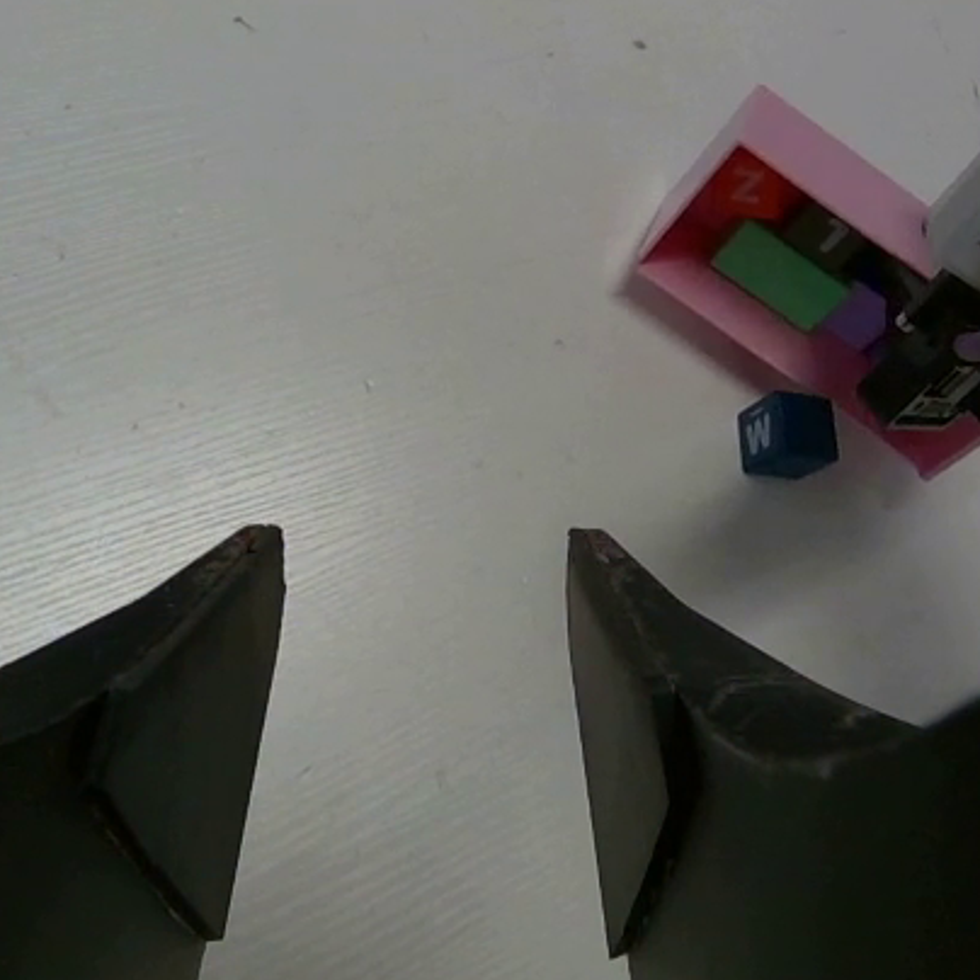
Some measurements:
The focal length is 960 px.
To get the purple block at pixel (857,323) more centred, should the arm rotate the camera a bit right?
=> yes
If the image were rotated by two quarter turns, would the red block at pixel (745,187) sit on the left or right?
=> left
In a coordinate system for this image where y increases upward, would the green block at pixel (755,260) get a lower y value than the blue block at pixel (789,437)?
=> no
